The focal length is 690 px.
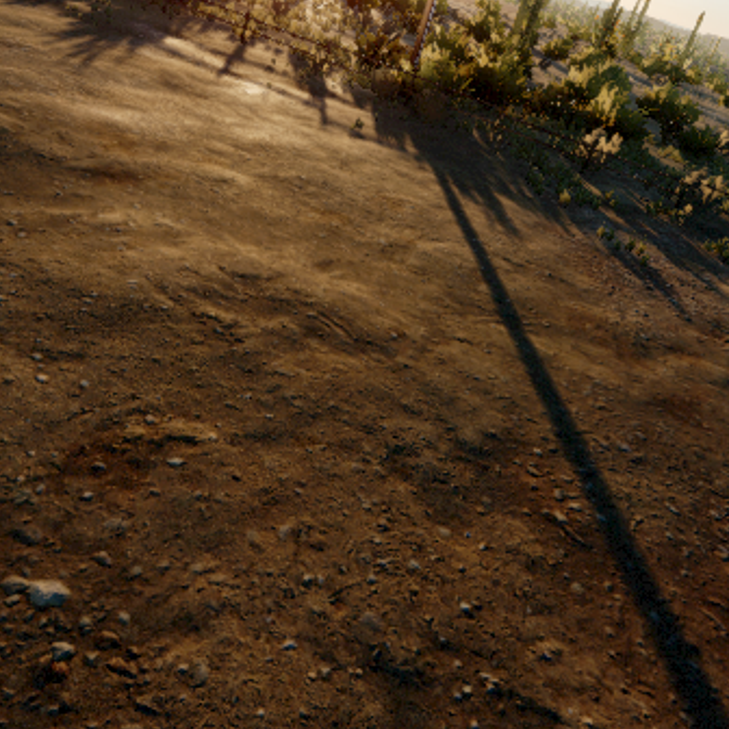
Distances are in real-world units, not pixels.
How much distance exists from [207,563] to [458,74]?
1775cm

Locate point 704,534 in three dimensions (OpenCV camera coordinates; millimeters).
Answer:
(2850, 1400, 5868)

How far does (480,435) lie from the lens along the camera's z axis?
6.12 metres

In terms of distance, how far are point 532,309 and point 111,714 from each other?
6807 mm

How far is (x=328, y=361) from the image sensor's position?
21.1 ft

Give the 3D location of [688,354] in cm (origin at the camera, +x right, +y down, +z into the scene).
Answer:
(436, -16, 919)

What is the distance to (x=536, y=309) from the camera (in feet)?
29.3

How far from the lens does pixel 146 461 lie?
480 centimetres

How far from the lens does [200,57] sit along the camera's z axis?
15.5 metres

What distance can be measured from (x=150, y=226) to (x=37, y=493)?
160 inches

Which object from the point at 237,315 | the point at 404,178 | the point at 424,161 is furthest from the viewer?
the point at 424,161

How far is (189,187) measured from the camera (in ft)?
29.1

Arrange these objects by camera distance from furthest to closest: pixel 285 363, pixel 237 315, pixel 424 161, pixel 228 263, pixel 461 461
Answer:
pixel 424 161 > pixel 228 263 > pixel 237 315 > pixel 285 363 > pixel 461 461

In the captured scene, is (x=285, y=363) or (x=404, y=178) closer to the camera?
(x=285, y=363)

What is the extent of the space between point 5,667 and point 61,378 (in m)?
2.24

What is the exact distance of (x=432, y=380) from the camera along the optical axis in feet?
21.8

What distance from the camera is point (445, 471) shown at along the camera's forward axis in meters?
5.58

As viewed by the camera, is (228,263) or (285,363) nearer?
(285,363)

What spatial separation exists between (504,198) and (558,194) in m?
2.07

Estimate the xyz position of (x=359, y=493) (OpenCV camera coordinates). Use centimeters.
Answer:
(-3, 90, 509)

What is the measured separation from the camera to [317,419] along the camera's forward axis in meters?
5.68

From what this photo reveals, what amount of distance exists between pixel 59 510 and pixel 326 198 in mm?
6776

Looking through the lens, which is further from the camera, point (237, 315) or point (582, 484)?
point (237, 315)
